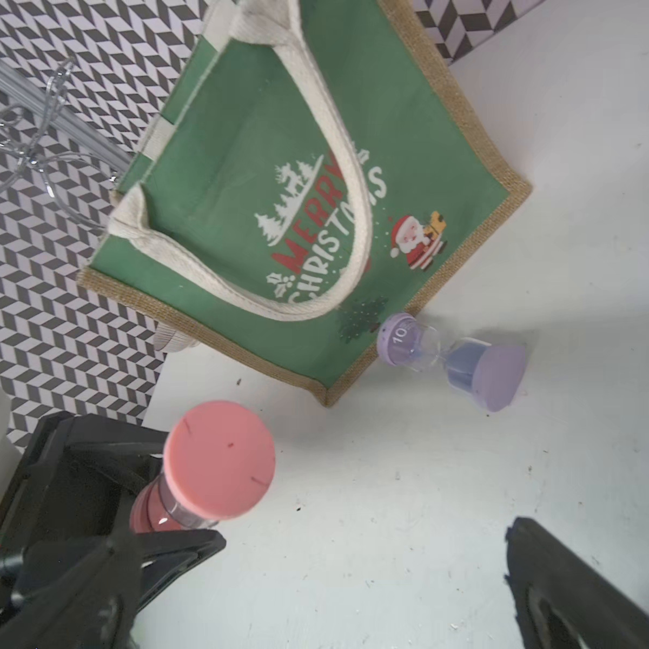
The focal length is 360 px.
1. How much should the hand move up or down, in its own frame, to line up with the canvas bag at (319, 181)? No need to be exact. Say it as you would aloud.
up: three inches
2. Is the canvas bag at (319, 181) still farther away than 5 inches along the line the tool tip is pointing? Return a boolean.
true
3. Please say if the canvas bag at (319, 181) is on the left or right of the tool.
right
